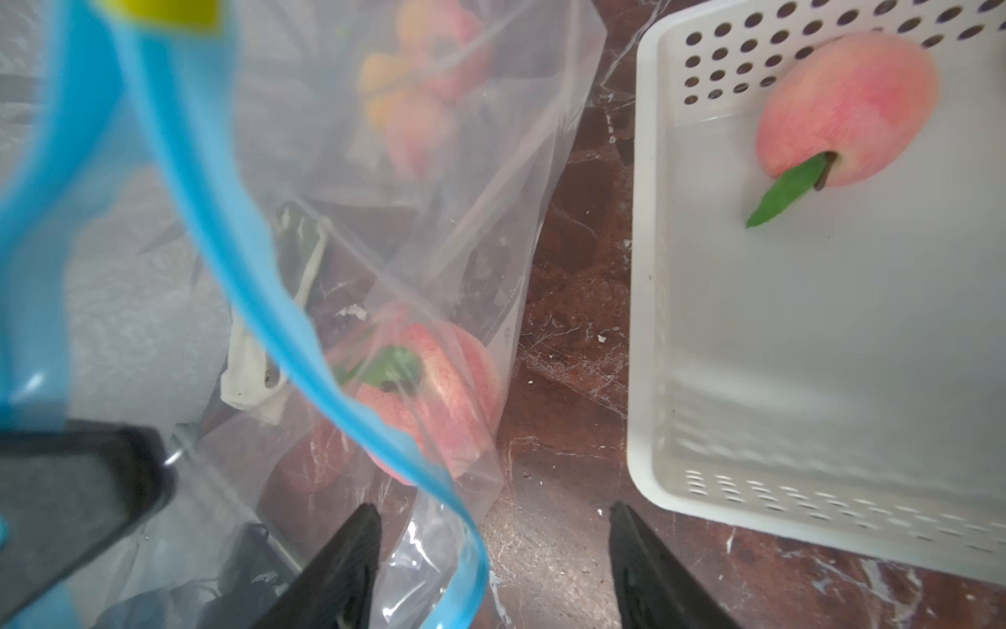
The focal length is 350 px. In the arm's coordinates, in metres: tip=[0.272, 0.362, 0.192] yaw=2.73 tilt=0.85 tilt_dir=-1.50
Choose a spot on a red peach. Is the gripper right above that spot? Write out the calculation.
Red peach: at (854, 103)
Spot straight below the gripper: (612, 460)
Error right in the image ≈ 0.142 m
Error up in the image ≈ 0.170 m
Image right, in the arm's axes = (cos(yaw), sin(yaw)) = (cos(2.73), sin(2.73)) = (-0.916, 0.400)
Image up, in the arm's axes = (-sin(yaw), cos(yaw)) = (-0.400, -0.916)
Move = error right × image right + error up × image up = 0.142 × (-0.916, 0.400) + 0.170 × (-0.400, -0.916) = (-0.198, -0.099) m
Target = tip + move = (0.272, 0.362) + (-0.198, -0.099) = (0.074, 0.263) m
Length of the move = √((-0.198)² + (-0.099)²) = 0.221 m
Lined up (within 0.02 m)? 0.221 ≥ 0.02, so no
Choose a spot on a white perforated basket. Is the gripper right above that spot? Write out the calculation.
White perforated basket: at (819, 355)
Spot straight below the gripper: (612, 460)
Error right in the image ≈ 0.124 m
Error up in the image ≈ 0.062 m
Image right, in the arm's axes = (cos(yaw), sin(yaw)) = (cos(2.73), sin(2.73)) = (-0.916, 0.400)
Image up, in the arm's axes = (-sin(yaw), cos(yaw)) = (-0.400, -0.916)
Move = error right × image right + error up × image up = 0.124 × (-0.916, 0.400) + 0.062 × (-0.400, -0.916) = (-0.138, -0.007) m
Target = tip + move = (0.272, 0.362) + (-0.138, -0.007) = (0.134, 0.355) m
Length of the move = √((-0.138)² + (-0.007)²) = 0.138 m
Lined up (within 0.02 m)? 0.138 ≥ 0.02, so no
